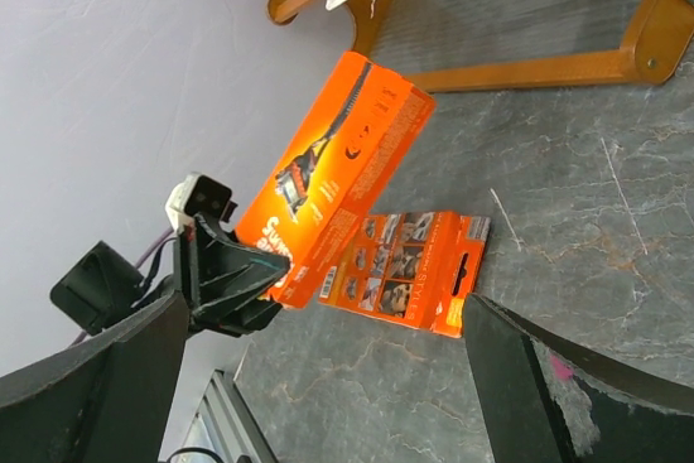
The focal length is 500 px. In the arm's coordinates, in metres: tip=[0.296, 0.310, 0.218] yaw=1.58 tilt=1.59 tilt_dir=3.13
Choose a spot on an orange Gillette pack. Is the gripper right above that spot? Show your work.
Orange Gillette pack: pixel (360, 129)
Where the gripper would land: (665, 443)
Offset right in the picture ≈ -0.046 m
Offset up in the picture ≈ 0.192 m
Picture right, in the arm's axes = (cos(yaw), sin(yaw)) = (cos(1.58), sin(1.58)) = (-0.009, 1.000)
Picture up, in the arm's axes = (-sin(yaw), cos(yaw)) = (-1.000, -0.009)
Move = offset right × picture right + offset up × picture up = -0.046 × (-0.009, 1.000) + 0.192 × (-1.000, -0.009) = (-0.192, -0.048) m
New position = tip + move = (0.296, 0.310) + (-0.192, -0.048) = (0.104, 0.262) m
Distance to move = √((-0.192)² + (-0.048)²) = 0.198 m
Lined up (within 0.02 m)? 0.198 ≥ 0.02, so no
